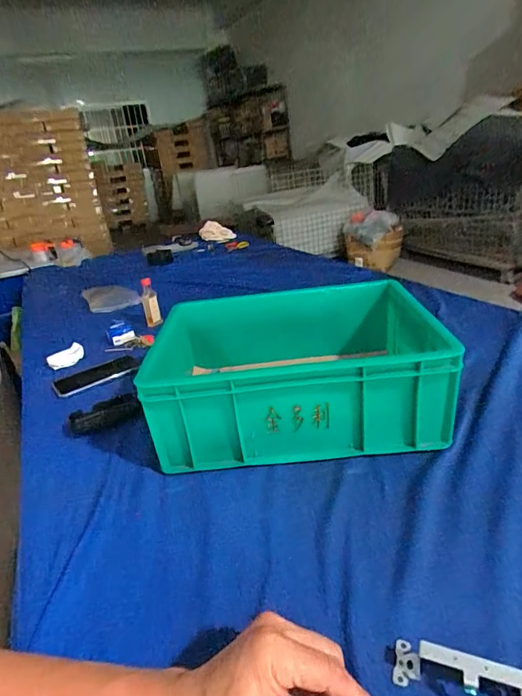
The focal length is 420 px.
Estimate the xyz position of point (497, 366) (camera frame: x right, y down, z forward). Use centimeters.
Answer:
(39.6, 3.1, 70.7)

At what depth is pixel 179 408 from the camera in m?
0.525

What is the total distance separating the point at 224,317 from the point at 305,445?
283 millimetres

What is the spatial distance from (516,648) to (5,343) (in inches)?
68.28

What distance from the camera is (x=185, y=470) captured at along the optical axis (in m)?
0.565

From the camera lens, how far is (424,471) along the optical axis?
52.0 cm

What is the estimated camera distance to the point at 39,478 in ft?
2.065

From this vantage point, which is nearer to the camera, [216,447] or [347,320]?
[216,447]

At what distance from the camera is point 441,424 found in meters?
0.546

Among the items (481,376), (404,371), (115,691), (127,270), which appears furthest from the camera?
(127,270)

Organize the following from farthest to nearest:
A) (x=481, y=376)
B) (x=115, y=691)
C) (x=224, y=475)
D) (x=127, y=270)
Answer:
(x=127, y=270), (x=481, y=376), (x=224, y=475), (x=115, y=691)

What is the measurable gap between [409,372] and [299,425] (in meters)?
0.150

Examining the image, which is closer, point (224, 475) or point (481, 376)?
point (224, 475)

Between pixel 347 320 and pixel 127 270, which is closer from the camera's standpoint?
pixel 347 320

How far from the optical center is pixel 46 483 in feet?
2.036

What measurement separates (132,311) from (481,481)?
1.008 m

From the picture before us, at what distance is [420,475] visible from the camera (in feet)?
1.693

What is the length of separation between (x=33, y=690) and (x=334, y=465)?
36.8 centimetres

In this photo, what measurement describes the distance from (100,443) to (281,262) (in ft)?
3.936

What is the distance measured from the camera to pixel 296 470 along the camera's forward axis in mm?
546

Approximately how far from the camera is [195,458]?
562 mm

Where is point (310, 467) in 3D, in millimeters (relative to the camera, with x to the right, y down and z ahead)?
(64, 155, 547)

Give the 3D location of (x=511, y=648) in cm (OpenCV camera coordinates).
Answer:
(19.9, 23.8, 33.5)
